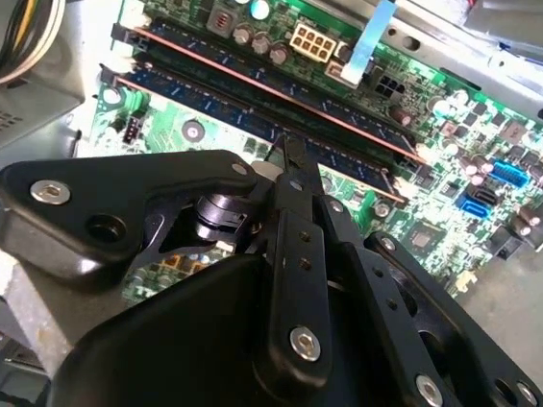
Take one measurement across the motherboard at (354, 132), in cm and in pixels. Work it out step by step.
True span ≈ 23.7 cm
Opposite edges: (114, 38), (539, 205)
Apparent span = √((539 − 114)² + (205 − 38)²) = 457 px
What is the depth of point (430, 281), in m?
0.107
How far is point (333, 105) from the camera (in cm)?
17.7
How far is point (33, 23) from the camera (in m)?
0.170
